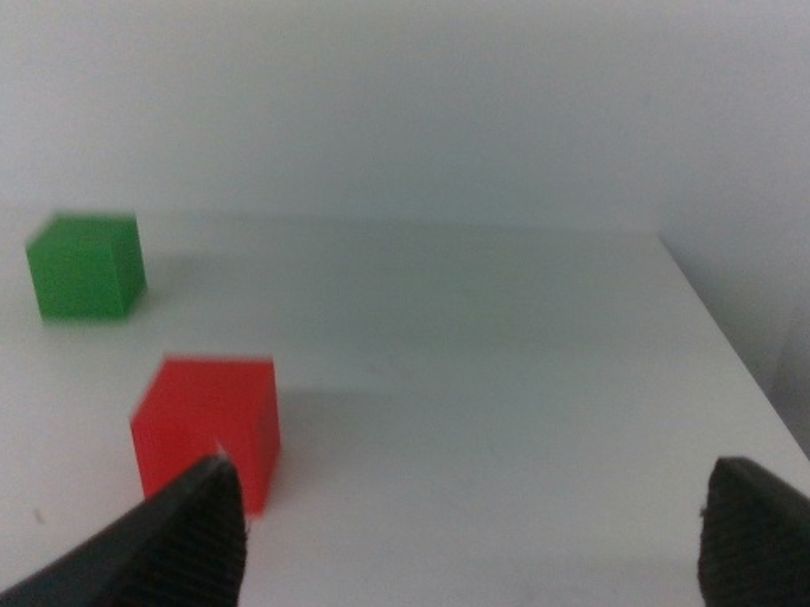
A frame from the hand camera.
How far should the end effector advance along its axis to be level with the red cube at (206, 413)?
a: 0.086 m
b: 0.181 m
b

How far away is the green cube at (86, 263) from the hand's fingertips?
a: 1.136 m
b: 0.685 m
c: 1.886 m
d: 0.412 m
d

how far is the red cube at (206, 413) off the gripper centerline, left or right?
a: left 0.101 m
b: right 0.101 m
a

